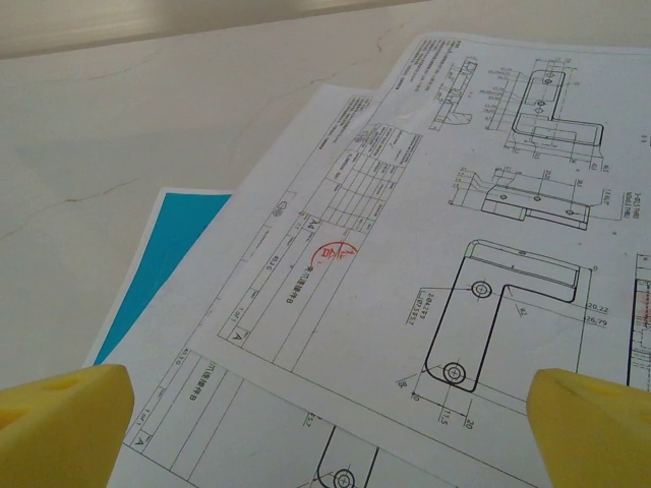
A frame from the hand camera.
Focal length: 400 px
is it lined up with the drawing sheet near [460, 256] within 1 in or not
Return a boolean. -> false
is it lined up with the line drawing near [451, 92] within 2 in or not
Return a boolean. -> false
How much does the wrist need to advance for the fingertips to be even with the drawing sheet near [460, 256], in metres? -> 0.094 m
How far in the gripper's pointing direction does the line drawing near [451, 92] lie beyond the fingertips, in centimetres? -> 21.2 cm
